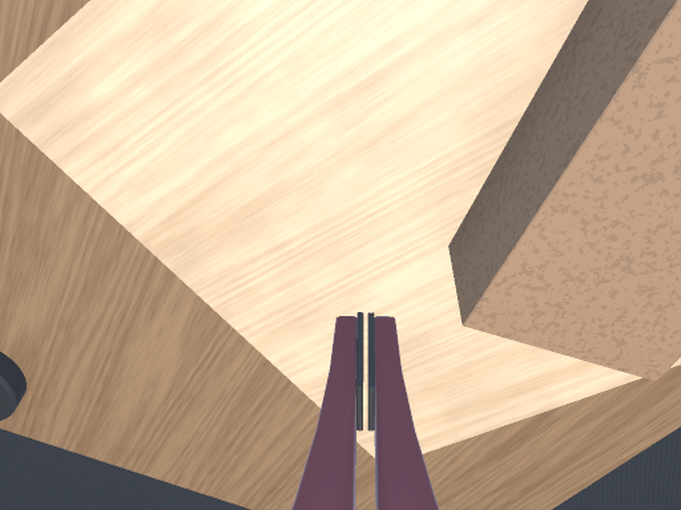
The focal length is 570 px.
Prompt: Estimate depth: the box seen at [588, 201]. (Unit: millimeters)
Response: about 270 millimetres

Prompt: In three-dimensional space, how far apart are the box seen at [588, 201] and the spot at [80, 164]? (Unit: millimeters)
Response: about 296 millimetres

Prompt: Please tell me the depth of the spot at [8, 392] as seen from the camera. (Unit: millimeters)
Response: about 471 millimetres

